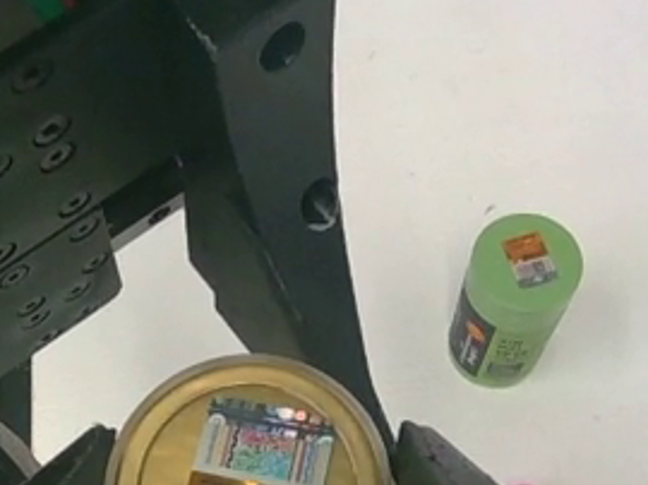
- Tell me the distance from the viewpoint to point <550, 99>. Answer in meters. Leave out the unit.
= 0.591
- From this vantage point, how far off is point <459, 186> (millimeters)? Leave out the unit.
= 564
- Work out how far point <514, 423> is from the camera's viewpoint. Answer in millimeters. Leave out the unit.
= 495
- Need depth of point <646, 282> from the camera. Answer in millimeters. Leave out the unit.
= 532
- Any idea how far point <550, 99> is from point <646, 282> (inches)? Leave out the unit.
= 5.1
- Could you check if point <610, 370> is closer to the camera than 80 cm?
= yep
